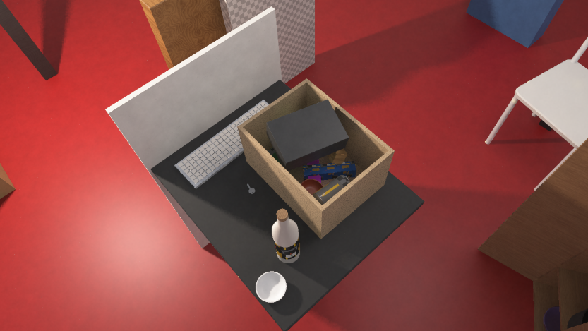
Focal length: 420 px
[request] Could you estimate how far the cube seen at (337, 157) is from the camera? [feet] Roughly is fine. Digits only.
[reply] 5
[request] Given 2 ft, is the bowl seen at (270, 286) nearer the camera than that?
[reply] No.
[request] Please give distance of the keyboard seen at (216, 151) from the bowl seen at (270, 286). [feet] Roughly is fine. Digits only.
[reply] 2
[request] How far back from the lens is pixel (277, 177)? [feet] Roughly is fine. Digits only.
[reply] 4
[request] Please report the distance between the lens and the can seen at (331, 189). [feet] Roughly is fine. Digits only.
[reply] 4
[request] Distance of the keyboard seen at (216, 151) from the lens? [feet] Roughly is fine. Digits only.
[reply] 5
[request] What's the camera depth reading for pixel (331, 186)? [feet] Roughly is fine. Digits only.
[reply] 4
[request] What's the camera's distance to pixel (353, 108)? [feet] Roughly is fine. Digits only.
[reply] 9
